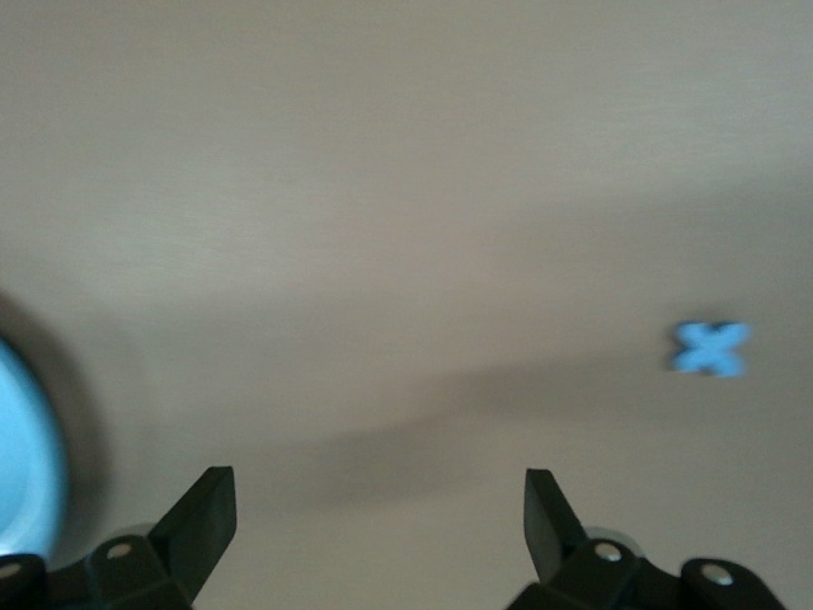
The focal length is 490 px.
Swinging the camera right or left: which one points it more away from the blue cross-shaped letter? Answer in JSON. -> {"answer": "left"}
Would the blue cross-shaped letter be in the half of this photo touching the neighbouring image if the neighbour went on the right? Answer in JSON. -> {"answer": "yes"}
